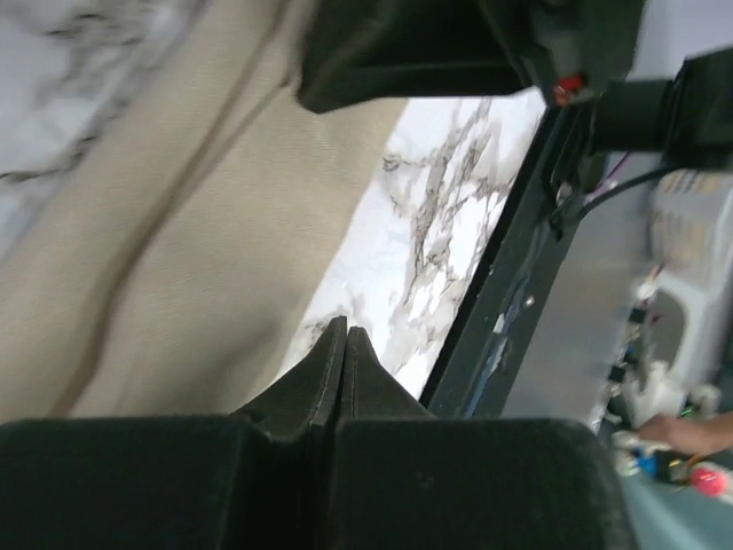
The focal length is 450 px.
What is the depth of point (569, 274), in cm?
47.4
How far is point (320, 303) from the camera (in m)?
0.209
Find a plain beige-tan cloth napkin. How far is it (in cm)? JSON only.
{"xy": [158, 287], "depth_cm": 13.1}
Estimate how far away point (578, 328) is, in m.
0.545
